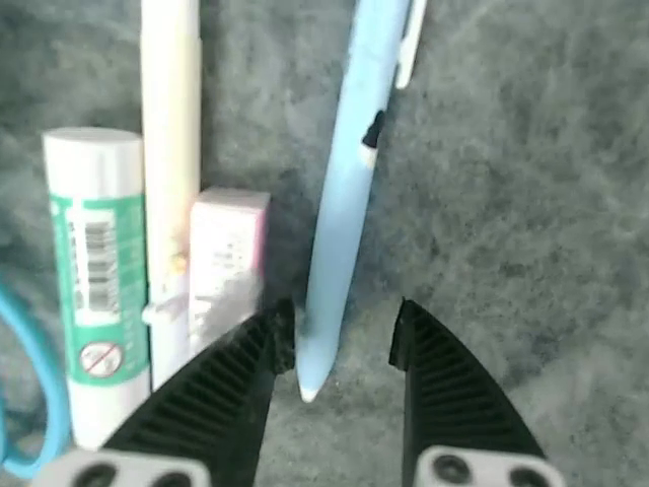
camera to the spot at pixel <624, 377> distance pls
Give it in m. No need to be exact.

Roughly 0.13 m from the viewpoint.

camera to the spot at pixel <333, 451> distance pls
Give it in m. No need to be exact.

Roughly 0.14 m from the viewpoint.

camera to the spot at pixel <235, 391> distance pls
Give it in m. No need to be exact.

Roughly 0.09 m from the viewpoint.

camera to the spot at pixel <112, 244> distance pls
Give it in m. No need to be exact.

Roughly 0.10 m from the viewpoint.

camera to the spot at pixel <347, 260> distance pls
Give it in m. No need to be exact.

Roughly 0.11 m from the viewpoint.

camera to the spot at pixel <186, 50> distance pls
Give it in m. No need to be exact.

Roughly 0.10 m from the viewpoint.

